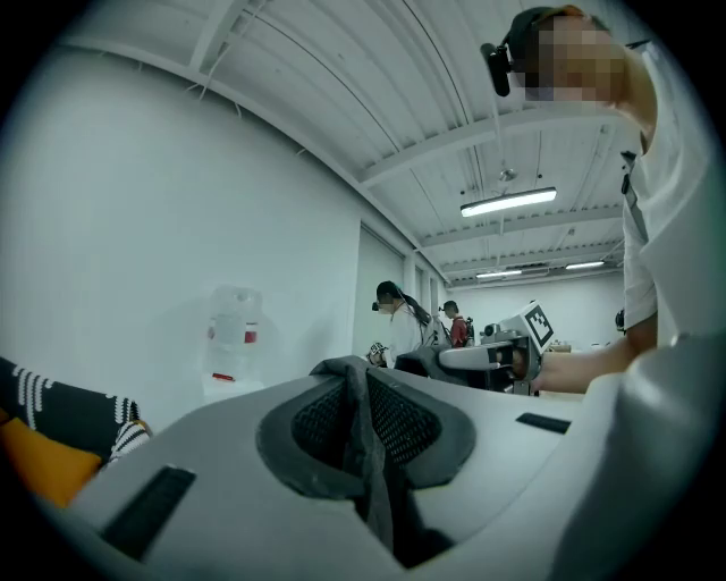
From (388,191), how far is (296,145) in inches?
48.77

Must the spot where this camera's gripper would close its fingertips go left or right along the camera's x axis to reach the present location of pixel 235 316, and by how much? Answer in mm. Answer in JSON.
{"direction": "left", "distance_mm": 593}

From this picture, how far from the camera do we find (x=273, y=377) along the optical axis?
102.9 cm

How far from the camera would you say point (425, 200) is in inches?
84.38

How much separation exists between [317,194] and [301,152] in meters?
0.437

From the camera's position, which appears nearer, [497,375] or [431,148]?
[497,375]

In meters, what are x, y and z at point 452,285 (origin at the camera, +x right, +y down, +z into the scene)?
(2.963, -0.006, 5.080)

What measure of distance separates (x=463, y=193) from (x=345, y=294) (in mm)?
1993

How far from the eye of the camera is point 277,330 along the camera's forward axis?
1108mm

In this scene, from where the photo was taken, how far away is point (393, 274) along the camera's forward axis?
2.856 meters

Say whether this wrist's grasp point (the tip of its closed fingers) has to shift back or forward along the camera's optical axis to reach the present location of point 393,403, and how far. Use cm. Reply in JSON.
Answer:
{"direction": "back", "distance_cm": 3.7}

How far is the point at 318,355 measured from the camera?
4.425 ft

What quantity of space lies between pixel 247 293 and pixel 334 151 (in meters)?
1.530

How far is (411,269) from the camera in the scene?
322.3 centimetres

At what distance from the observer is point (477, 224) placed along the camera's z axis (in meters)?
2.489

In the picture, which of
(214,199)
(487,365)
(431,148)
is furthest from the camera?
(431,148)

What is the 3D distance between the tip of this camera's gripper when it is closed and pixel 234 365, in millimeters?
877

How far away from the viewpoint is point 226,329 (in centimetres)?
65.6

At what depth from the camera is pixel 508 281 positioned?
4.048m

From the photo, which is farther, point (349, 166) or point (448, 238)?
point (448, 238)

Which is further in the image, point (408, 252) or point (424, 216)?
point (408, 252)

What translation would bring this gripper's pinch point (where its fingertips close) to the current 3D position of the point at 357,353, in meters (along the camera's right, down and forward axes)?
(-0.030, 0.731, 1.774)

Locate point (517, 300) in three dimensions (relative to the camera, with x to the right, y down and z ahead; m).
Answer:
(4.641, 0.430, 3.939)

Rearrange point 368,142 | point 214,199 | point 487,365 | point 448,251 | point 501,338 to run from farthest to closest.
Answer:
1. point 448,251
2. point 368,142
3. point 214,199
4. point 501,338
5. point 487,365

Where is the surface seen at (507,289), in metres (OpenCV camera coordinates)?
(4.444, 0.132, 4.182)

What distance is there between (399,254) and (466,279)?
10.173ft

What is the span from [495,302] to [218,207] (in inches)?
244.67
